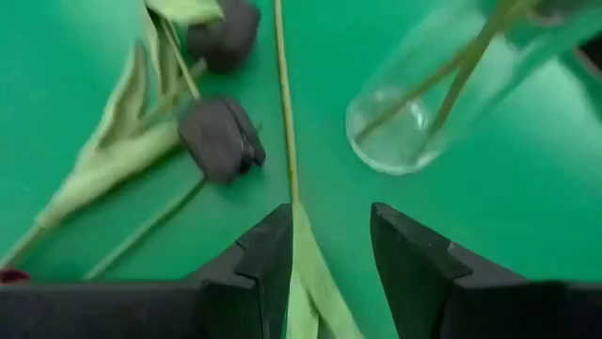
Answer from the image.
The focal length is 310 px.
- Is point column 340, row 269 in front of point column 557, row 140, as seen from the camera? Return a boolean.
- True
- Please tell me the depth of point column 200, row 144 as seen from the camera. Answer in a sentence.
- Point column 200, row 144 has a depth from the camera of 148mm.
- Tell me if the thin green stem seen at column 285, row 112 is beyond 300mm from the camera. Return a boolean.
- False
